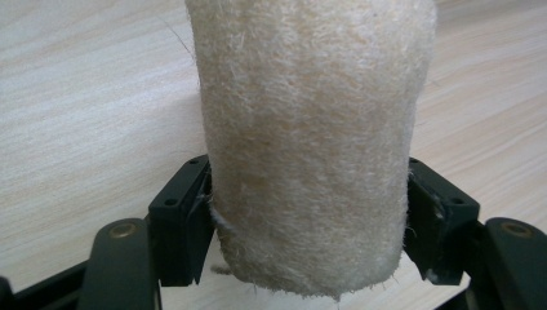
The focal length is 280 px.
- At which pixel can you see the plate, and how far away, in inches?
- I can't answer that: there isn't a plate in the photo.
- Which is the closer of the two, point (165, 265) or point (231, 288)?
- Point (165, 265).
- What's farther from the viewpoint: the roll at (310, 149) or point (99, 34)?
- Point (99, 34).
